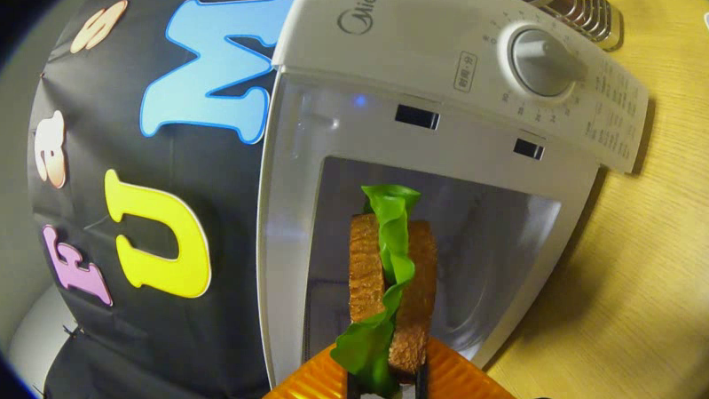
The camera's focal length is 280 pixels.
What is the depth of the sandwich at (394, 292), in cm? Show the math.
Actual size ≈ 3.8 cm
Opposite edges: (349, 285), (434, 298)
Size in pixels = sqrt((434 - 349)^2 + (298 - 285)^2) = 86 px
Distance = focal length * actual size / size in pixels = 280 * 3.8 / 86 = 12.4 cm
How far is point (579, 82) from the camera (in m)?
0.101
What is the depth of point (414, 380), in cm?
9.5
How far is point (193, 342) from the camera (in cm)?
56.2
